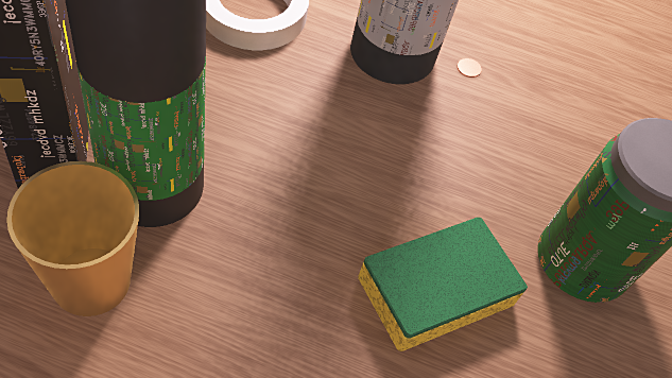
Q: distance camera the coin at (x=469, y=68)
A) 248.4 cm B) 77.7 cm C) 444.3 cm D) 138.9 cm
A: B) 77.7 cm
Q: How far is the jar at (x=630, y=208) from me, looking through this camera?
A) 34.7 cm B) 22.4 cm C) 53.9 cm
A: C) 53.9 cm
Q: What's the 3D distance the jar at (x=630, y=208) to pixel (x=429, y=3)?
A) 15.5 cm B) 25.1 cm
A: B) 25.1 cm
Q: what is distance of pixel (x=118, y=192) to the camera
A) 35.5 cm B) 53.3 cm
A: B) 53.3 cm
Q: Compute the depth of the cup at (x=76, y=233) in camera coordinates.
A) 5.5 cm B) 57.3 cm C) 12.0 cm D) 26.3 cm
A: B) 57.3 cm
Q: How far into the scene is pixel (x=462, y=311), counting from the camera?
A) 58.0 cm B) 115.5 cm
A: A) 58.0 cm
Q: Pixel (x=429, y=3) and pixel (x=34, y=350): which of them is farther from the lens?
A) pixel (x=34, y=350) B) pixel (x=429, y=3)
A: B) pixel (x=429, y=3)
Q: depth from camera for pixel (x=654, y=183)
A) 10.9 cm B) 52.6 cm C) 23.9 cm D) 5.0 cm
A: B) 52.6 cm
